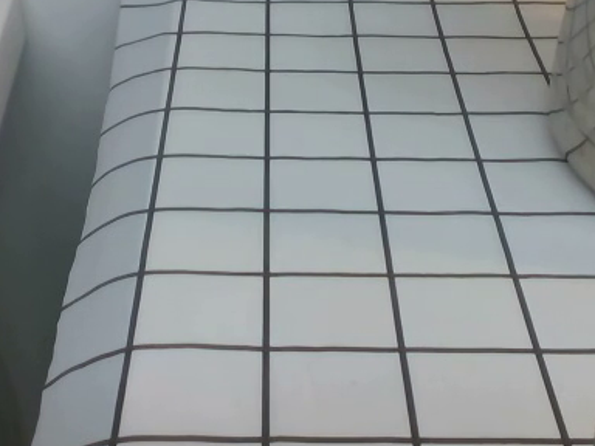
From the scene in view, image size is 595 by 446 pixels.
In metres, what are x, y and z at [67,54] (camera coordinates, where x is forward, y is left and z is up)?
(0.591, 0.145, 0.106)

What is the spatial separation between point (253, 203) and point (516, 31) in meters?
0.210

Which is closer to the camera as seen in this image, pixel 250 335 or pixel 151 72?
pixel 250 335

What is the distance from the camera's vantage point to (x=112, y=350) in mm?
334

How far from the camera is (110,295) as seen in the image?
360mm

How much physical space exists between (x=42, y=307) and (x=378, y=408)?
0.463m

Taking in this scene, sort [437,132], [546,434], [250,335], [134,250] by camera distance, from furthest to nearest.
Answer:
[437,132] > [134,250] > [250,335] > [546,434]

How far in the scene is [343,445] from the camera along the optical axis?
29.7cm

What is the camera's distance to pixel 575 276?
35.8cm

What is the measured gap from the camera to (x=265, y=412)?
1.007 ft

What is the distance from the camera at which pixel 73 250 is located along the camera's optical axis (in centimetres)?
68.4

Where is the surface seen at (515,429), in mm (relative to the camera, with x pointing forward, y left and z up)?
(301, -70, -67)

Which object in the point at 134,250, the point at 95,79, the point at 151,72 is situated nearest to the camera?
the point at 134,250

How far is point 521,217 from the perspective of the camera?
15.21 inches

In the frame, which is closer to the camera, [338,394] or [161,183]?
[338,394]

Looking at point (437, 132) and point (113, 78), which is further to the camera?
point (113, 78)

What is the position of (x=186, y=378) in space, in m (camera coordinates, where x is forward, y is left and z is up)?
(0.319, 0.038, -0.054)

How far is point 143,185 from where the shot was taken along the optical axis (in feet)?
1.360

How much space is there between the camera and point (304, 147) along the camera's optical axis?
16.86 inches

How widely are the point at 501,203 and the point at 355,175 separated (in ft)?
0.211

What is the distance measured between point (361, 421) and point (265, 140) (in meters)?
0.171

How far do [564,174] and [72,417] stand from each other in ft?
0.767

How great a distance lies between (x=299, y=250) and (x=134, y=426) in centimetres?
10.4
